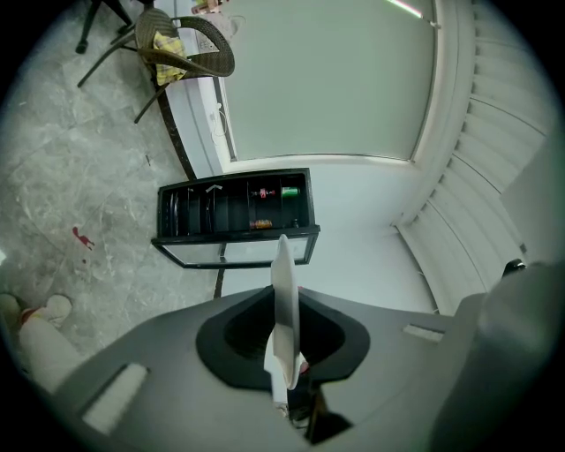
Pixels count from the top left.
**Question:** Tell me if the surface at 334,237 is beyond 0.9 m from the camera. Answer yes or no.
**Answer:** Yes.

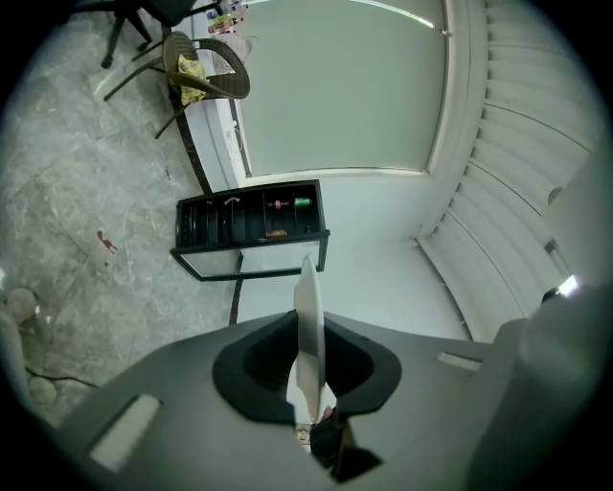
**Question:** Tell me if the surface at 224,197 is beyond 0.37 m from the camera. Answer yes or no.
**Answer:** Yes.

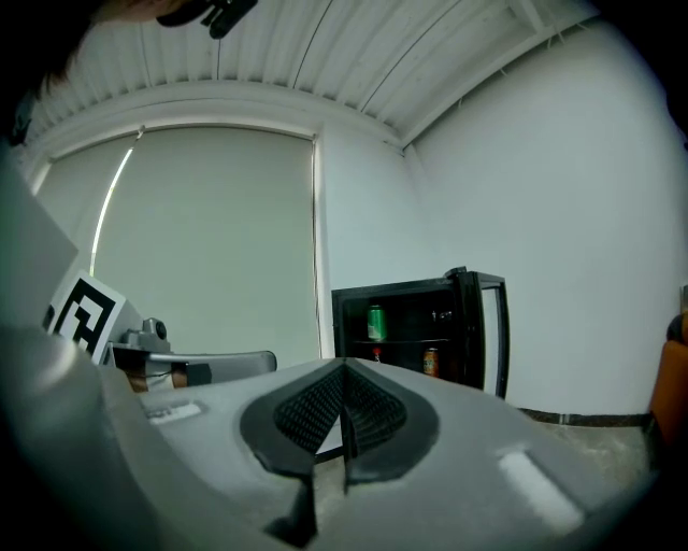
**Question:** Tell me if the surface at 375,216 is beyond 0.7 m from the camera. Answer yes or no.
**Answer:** Yes.

